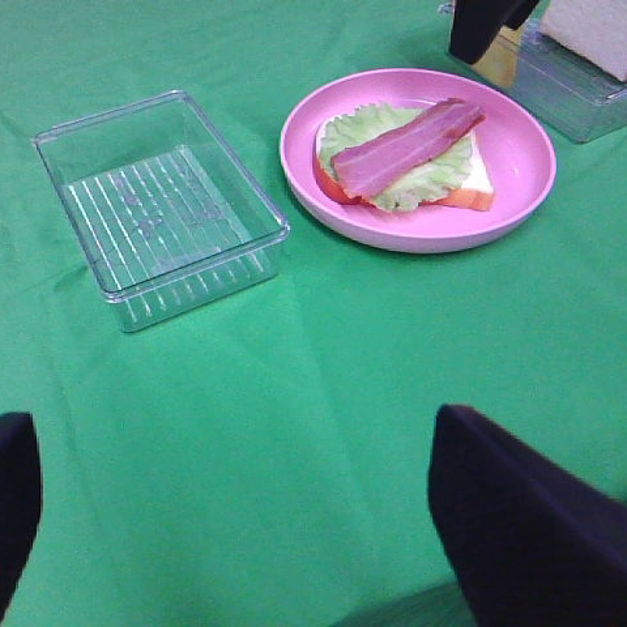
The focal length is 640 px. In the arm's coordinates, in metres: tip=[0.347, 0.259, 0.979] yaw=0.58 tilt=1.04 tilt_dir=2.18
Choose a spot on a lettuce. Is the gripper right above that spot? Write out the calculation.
Lettuce: at (427, 182)
Spot straight below the gripper: below the picture
Error right in the picture ~ 0.144 m
Error up in the picture ~ 0.318 m
Picture right, in the arm's axes = (cos(yaw), sin(yaw)) = (cos(0.58), sin(0.58)) = (0.836, 0.548)
Picture up, in the arm's axes = (-sin(yaw), cos(yaw)) = (-0.548, 0.836)
Move = error right * picture right + error up * picture up = 0.144 * (0.836, 0.548) + 0.318 * (-0.548, 0.836) = (-0.054, 0.345) m
New position = tip + move = (0.347, 0.259) + (-0.054, 0.345) = (0.293, 0.604) m
Length of the move = sqrt((-0.054)**2 + 0.345**2) = 0.349 m
Lined up (within 0.02 m)? 0.349 >= 0.02, so no
